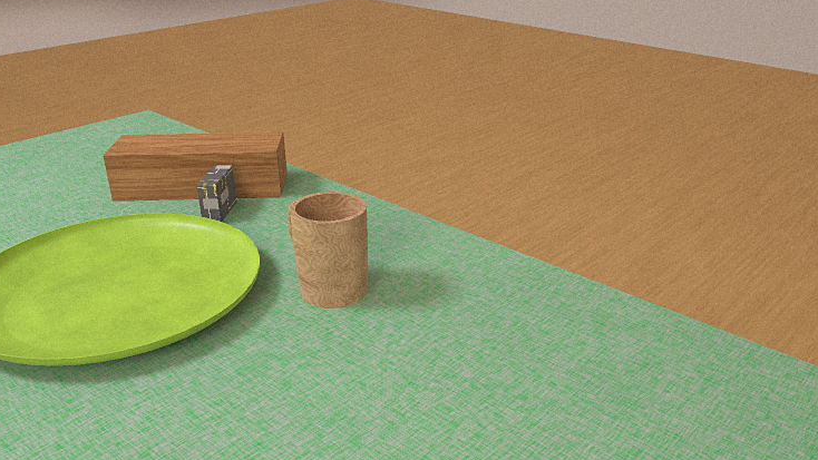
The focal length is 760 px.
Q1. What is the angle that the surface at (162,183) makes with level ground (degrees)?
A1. 90

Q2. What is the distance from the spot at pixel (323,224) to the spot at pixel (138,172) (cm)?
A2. 36.7

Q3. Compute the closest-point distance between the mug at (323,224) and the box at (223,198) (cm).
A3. 13.9

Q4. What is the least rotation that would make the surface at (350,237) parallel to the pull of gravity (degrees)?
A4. 1

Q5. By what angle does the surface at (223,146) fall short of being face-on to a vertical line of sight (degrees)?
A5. 0

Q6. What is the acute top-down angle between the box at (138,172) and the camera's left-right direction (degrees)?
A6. 2

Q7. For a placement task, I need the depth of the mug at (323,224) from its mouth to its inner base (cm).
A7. 8.7

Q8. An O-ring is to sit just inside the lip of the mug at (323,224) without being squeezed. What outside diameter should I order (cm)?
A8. 6.2

